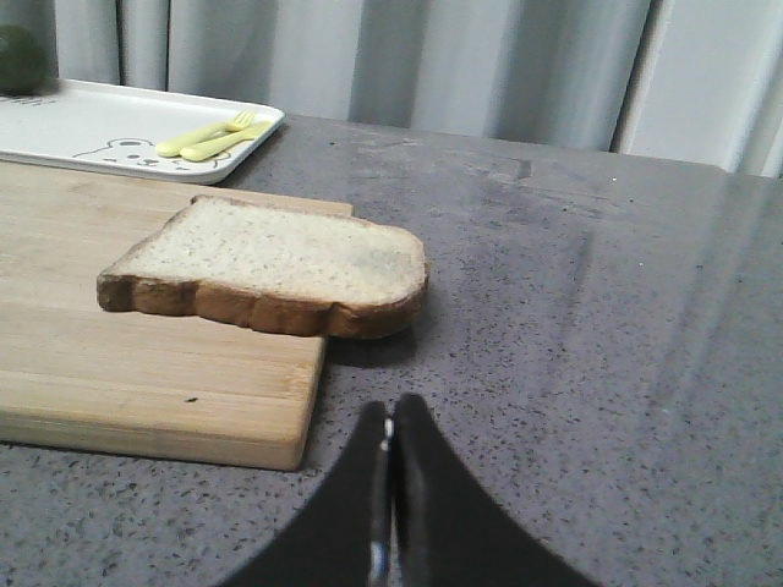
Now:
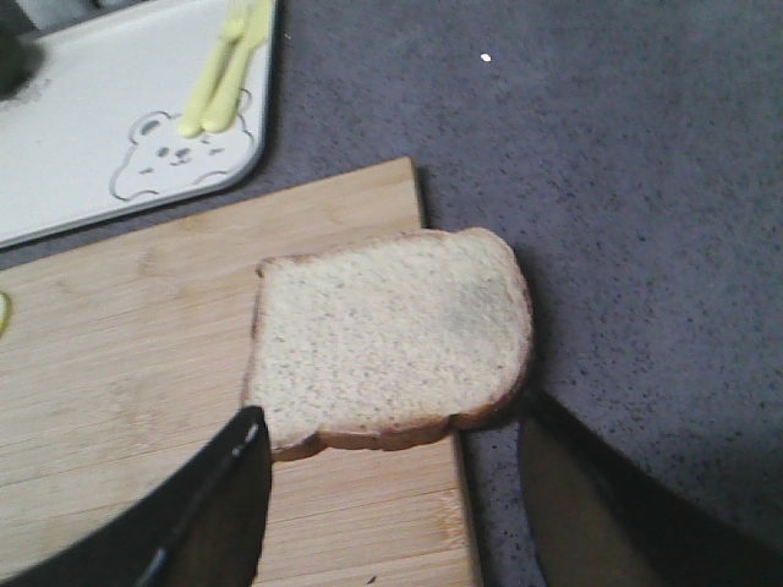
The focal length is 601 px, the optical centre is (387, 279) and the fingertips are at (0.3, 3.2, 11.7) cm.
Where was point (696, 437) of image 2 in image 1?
[540, 413]
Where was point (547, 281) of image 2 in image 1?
[438, 302]
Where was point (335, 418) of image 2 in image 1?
[221, 279]
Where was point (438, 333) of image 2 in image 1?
[342, 263]
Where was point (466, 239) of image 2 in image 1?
[387, 230]
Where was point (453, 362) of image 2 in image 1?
[348, 279]
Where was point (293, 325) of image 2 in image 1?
[208, 229]
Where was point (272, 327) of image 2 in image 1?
[188, 224]
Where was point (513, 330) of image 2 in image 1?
[408, 278]
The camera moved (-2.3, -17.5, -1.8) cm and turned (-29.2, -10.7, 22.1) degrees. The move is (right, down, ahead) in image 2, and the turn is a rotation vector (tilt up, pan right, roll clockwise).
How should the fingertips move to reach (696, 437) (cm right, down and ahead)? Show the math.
In image 1: (540, 413)
Lens distortion: small
With the camera's turn undone = (540, 413) rotated by (29.2, 10.7, -22.1) degrees = (658, 3)
Shift in y = 3 - 437 = -434 px
Pixels from centre = 3 - 279 = -276 px
Depth = (focal length · move down - pixels from centre · move ahead) / shift = (601 · (-17.5) - (-276) · (-1.8)) / (-434) = (-10517.5 - 496.8) / (-434) = -11014.3 / (-434) = 25.4 cm
Right of the camera = (x - centre x) · depth / focal length = (696 - 387) · 25.4 / 601 = 13.1 cm
Down from the camera = (y - centre y) · depth / focal length = (437 - 279) · 25.4 / 601 = 6.7 cm
Offset = (right, down, depth) - fingertips = (13.1, 6.7, 25.4) - (0.3, 3.2, 11.7) = (12.8, 3.5, 13.7) cm
Between the fingers? no
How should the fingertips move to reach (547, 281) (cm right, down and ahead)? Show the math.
In image 1: (438, 302)
Lens distortion: small
With the camera's turn undone = (438, 302) rotated by (29.2, 10.7, -22.1) degrees = (508, -76)
Shift in y = -76 - 281 = -357 px
Pixels from centre = -76 - 279 = -355 px
Depth = (focal length · move down - pixels from centre · move ahead) / shift = (601 · (-17.5) - (-355) · (-1.8)) / (-357) = (-10517.5 - 639) / (-357) = -11156.5 / (-357) = 31.3 cm
Right of the camera = (x - centre x) · depth / focal length = (547 - 387) · 31.3 / 601 = 8.3 cm
Down from the camera = (y - centre y) · depth / focal length = (281 - 279) · 31.3 / 601 = 0.1 cm
Offset = (right, down, depth) - fingertips = (8.3, 0.1, 31.3) - (0.3, 3.2, 11.7) = (8.0, -3.1, 19.6) cm
Between the fingers? no
